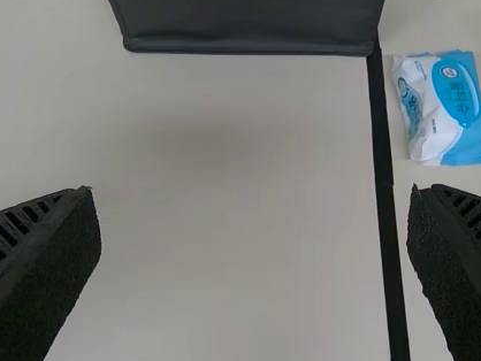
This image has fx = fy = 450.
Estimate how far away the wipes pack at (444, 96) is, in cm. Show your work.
Actual span ≈ 11.7 cm
Opposite edges: (436, 55), (459, 164)
Span in the image = √((459 − 436)² + (164 − 55)²) = 111 px
Distance from the camera = focal length × actual span / span in the image = 450 × 11.7 / 111 = 47.4 cm
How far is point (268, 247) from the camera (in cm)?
43.9
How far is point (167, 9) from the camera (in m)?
0.483
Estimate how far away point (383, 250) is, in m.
0.440
